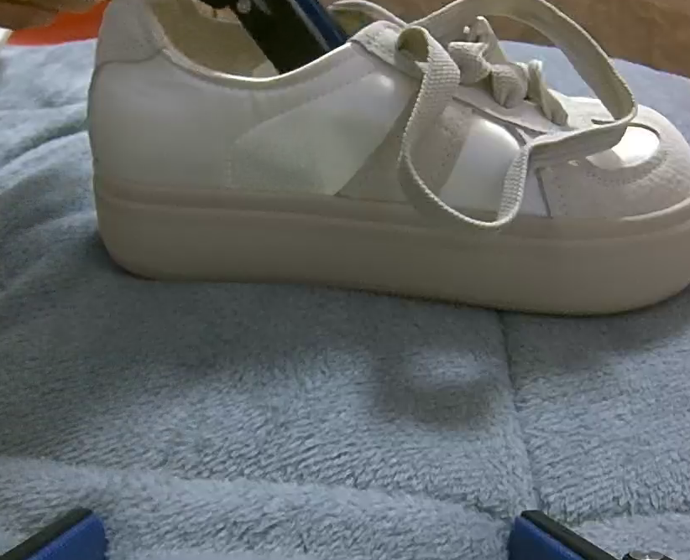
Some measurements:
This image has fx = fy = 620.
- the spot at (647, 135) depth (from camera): 0.213 m
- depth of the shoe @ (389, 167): 0.183 m
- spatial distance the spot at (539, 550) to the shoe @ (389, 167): 0.113 m
